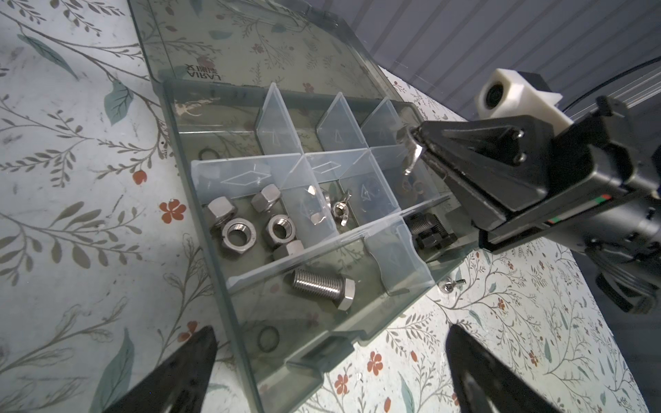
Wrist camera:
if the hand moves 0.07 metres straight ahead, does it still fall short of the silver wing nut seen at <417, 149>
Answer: Yep.
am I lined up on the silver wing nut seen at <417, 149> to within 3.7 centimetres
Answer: Nope.
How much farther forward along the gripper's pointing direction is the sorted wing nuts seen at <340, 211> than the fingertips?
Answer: 15 centimetres.
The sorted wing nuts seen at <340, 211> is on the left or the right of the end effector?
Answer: Right.
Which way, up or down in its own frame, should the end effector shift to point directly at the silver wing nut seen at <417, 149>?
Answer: Up.
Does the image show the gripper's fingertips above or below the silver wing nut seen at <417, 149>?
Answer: Below.
